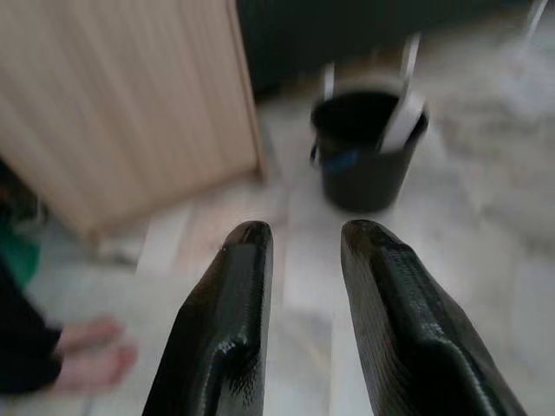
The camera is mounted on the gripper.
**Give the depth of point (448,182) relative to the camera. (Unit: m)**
1.056 metres

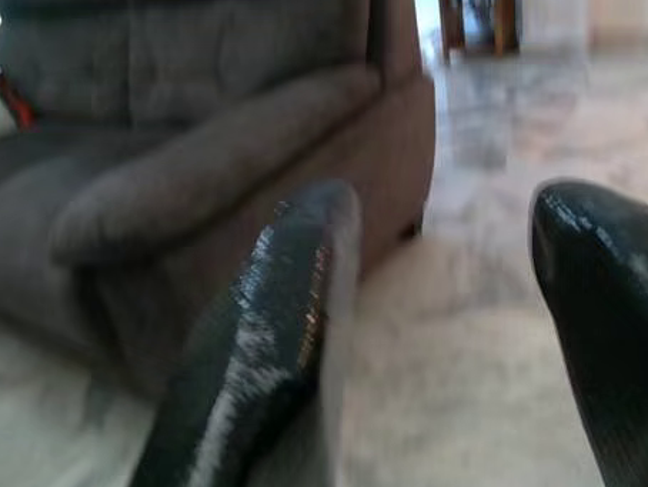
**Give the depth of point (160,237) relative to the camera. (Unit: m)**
0.826 metres

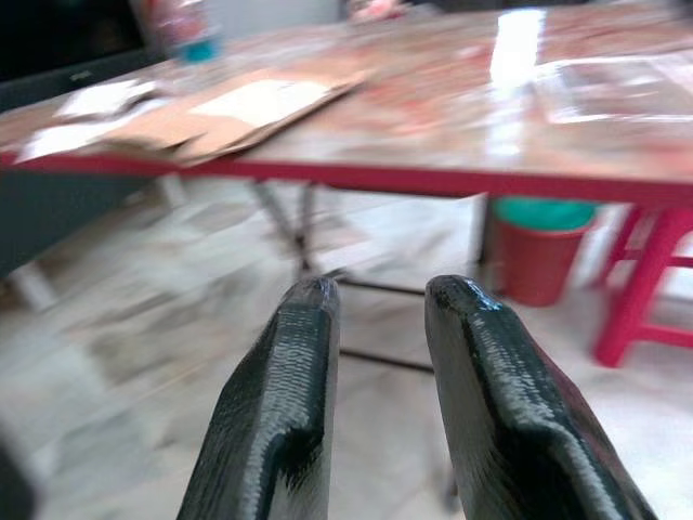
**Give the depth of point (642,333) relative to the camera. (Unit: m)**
0.913 metres

